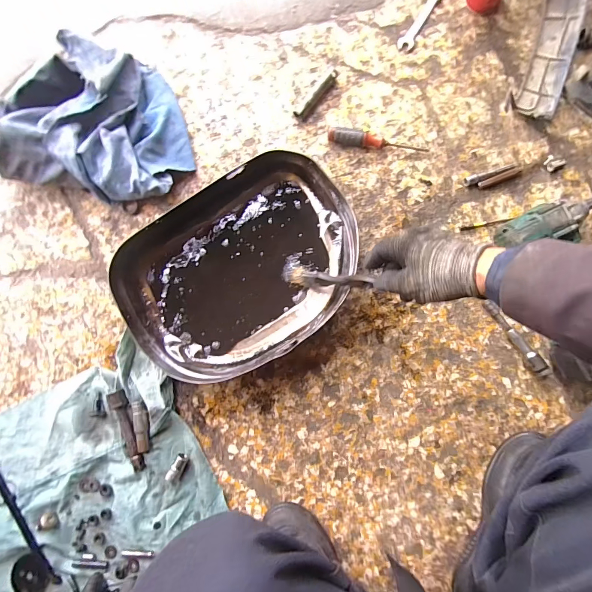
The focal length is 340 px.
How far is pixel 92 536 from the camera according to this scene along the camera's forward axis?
544 millimetres

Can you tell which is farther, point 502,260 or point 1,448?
point 1,448

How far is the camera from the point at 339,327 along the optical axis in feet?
1.79

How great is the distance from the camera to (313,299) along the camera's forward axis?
1.746 ft

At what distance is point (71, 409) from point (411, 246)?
1.893ft

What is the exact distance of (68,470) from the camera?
0.55 meters

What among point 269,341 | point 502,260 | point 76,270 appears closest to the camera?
point 502,260

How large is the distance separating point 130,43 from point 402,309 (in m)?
0.66

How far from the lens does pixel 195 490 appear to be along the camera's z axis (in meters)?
0.53

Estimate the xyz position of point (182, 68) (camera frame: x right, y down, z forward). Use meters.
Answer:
(-0.199, -0.399, 0.603)

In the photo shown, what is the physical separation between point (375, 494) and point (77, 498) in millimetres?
469

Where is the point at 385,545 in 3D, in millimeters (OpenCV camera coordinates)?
(133, 373, 514)

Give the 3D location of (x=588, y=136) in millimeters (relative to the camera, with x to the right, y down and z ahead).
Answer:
(467, -255, 548)

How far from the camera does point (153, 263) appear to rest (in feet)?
1.82

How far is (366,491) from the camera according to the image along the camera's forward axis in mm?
521

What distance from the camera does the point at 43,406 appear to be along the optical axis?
569mm

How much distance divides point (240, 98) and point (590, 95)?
21.56 inches

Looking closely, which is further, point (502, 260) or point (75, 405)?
point (75, 405)

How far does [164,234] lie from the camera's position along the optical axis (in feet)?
1.77

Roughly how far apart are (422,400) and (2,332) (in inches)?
27.77

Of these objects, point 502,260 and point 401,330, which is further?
point 401,330

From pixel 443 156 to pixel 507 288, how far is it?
0.36 metres

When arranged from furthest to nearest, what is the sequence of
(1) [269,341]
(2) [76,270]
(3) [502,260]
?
(2) [76,270] → (1) [269,341] → (3) [502,260]
